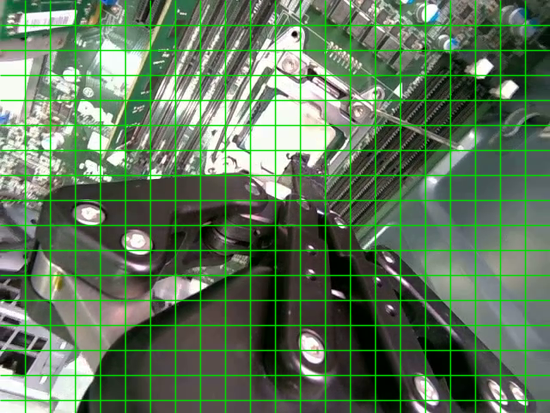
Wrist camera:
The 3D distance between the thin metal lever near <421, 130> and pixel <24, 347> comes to 29.4 centimeters.
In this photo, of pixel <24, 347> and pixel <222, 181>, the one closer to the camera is pixel <222, 181>.
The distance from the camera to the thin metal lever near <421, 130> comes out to 20.0 centimeters.
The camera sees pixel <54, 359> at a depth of 23.3 centimeters.
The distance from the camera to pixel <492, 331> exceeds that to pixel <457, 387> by 6.1 centimeters.
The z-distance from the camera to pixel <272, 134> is 19.8 centimeters.
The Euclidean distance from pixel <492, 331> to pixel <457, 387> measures 7.8 centimeters.
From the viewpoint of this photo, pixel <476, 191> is 18.7 centimeters away.
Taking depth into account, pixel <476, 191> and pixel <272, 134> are 11.8 centimeters apart.
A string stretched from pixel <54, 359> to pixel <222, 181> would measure 21.7 centimeters.
